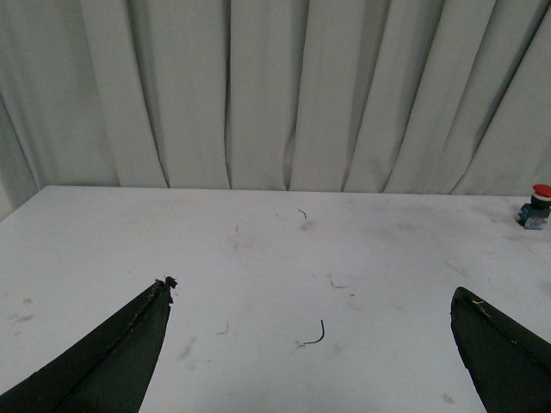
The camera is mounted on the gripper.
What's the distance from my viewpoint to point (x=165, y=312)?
9.7 cm
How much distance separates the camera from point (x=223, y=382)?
34.0 cm
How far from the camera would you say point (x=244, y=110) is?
58.8 cm
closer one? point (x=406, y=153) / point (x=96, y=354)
Point (x=96, y=354)
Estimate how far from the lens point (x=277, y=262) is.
50.8 cm
